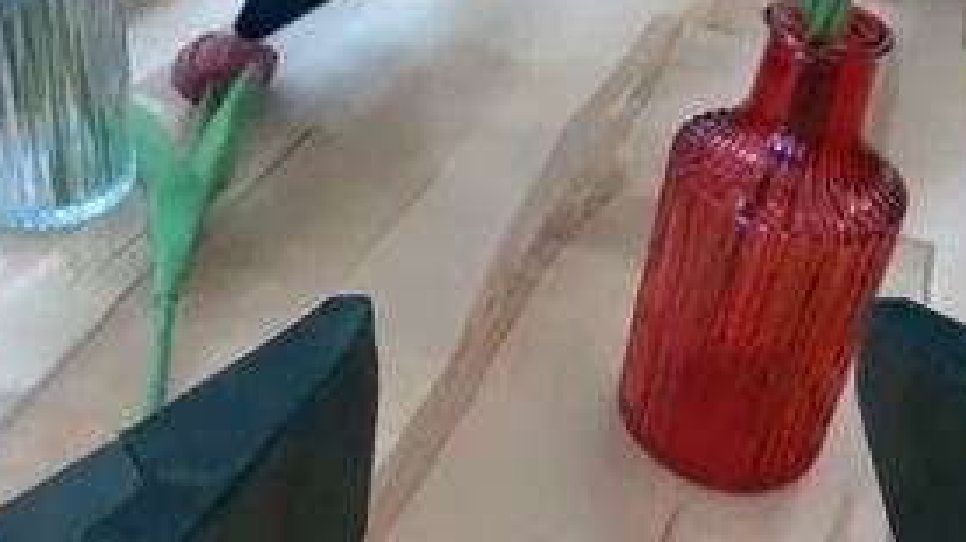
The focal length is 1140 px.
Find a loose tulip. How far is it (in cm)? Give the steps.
Pixel: (222, 64)
Endpoints: (174, 81), (269, 46)
Size in the image = √((269 − 174)² + (81 − 46)²) = 101 px
Actual size ≈ 3.9 cm
Depth = focal length × actual size / size in the image = 1140 × 3.9 / 101 = 44.0 cm
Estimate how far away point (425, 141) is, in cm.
43.7
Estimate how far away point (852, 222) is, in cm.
26.2
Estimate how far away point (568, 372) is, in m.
0.338
